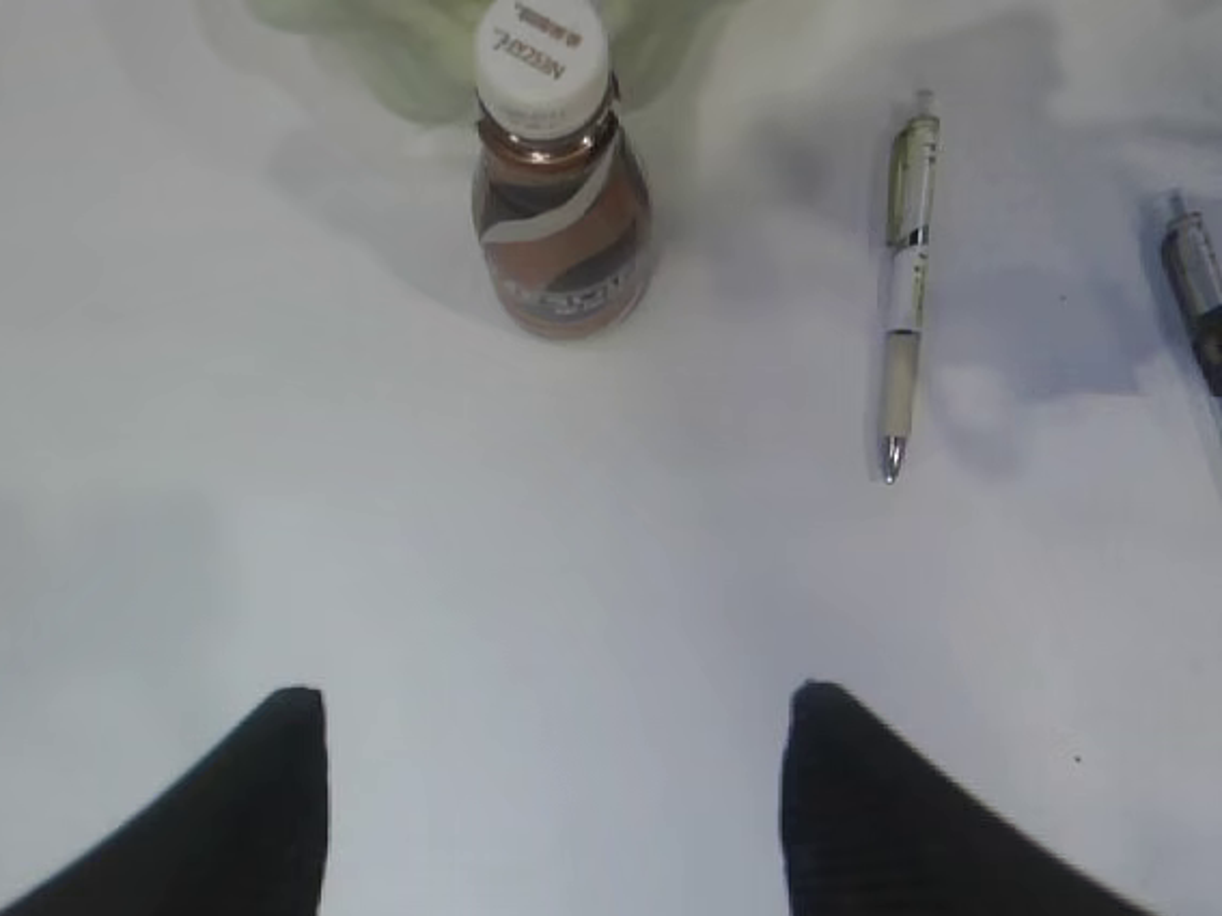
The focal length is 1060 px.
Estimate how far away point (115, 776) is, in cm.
39.1
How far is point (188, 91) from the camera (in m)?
0.43
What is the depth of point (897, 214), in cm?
39.6
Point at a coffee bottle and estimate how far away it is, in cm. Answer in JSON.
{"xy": [563, 186], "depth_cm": 28.3}
